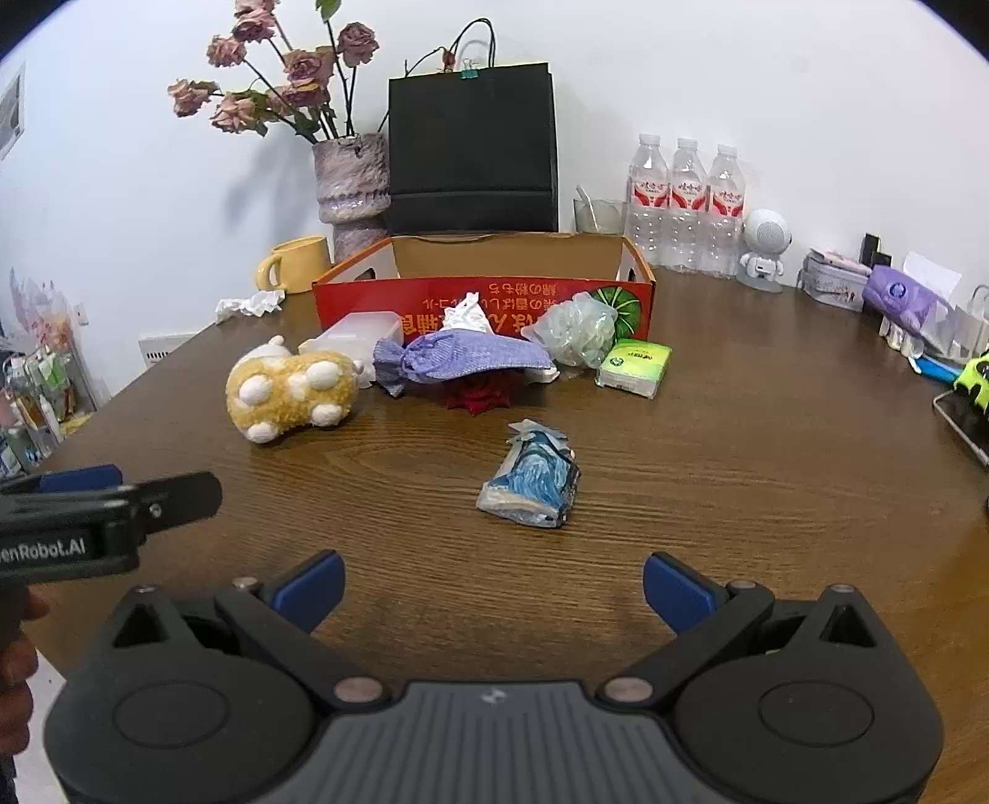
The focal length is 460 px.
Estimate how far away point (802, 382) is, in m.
0.376
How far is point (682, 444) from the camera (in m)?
0.304
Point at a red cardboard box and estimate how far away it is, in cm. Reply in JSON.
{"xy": [417, 294], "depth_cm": 41.1}
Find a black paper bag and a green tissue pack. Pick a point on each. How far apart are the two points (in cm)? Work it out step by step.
Black paper bag: at (471, 138), depth: about 56.8 cm
Green tissue pack: at (633, 367), depth: about 35.3 cm
Gap across the image: about 41.7 cm
Depth gap = 56.8 - 35.3 = 21.5 cm
Distance = sqrt(gap across the image^2 + depth gap^2) = sqrt(41.7^2 + 21.5^2) = 46.9 cm
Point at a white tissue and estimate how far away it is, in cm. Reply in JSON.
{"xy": [263, 302], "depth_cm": 58.9}
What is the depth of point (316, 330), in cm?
51.3
